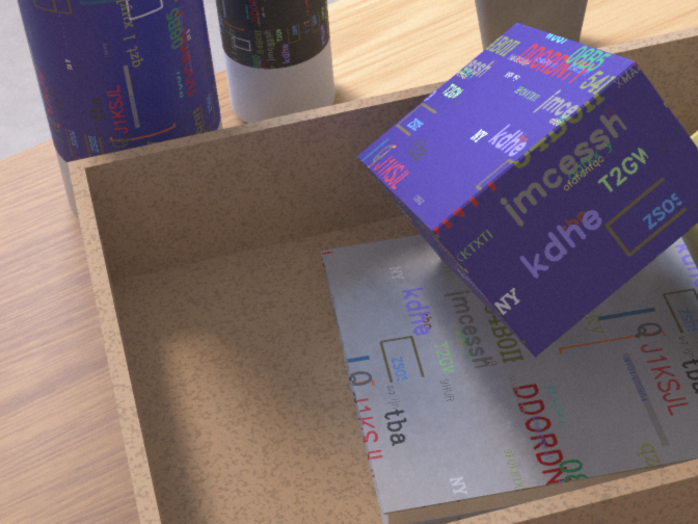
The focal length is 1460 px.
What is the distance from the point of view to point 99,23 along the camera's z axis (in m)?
0.67

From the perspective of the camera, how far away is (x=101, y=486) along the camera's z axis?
0.63m

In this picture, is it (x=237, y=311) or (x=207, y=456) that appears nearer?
(x=207, y=456)

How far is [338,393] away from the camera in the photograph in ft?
2.15

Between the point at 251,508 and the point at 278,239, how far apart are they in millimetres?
168

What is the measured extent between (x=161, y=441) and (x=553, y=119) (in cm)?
22.8

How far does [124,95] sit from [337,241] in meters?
0.13

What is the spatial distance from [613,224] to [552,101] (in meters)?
0.05

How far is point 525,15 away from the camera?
31.30 inches

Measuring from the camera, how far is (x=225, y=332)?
0.69 metres

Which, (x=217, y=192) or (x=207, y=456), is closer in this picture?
(x=207, y=456)

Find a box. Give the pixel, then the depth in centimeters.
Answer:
(545, 178), 53.7 centimeters

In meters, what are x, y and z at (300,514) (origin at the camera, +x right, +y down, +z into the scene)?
(-0.020, 0.105, 0.606)

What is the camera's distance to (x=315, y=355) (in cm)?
67.4

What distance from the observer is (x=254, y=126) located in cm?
68.8

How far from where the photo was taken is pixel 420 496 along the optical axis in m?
0.59

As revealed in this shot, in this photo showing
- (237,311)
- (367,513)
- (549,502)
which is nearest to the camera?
(549,502)

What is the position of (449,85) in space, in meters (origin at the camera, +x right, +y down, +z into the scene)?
(0.046, -0.081, 0.668)
